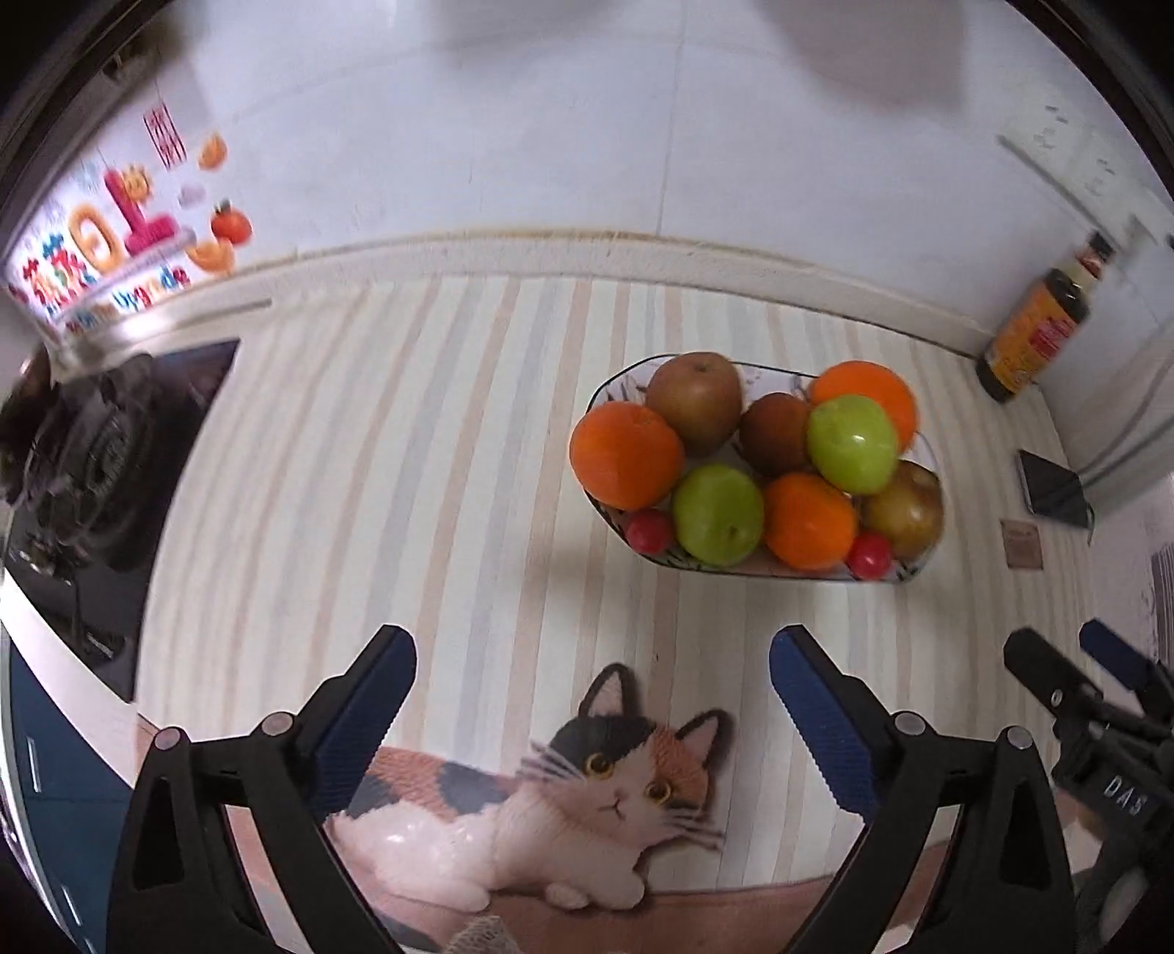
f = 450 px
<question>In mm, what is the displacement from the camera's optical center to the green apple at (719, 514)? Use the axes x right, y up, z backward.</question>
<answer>(67, -8, -226)</answer>
